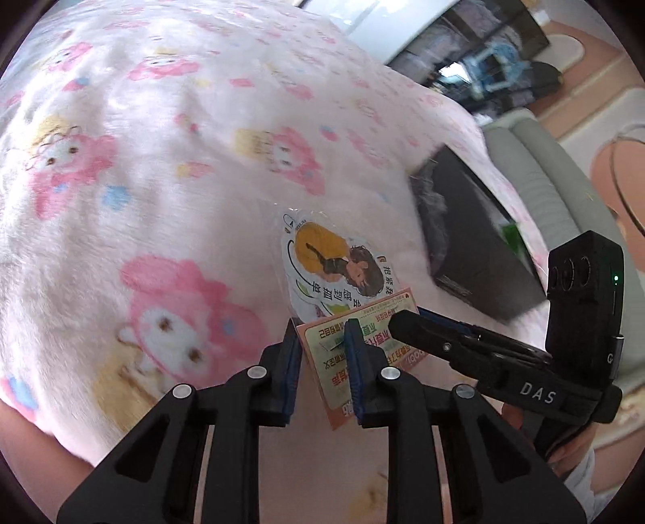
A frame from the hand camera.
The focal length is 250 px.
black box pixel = (476, 242)
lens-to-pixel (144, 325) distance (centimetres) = 9.6
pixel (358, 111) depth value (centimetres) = 41.3
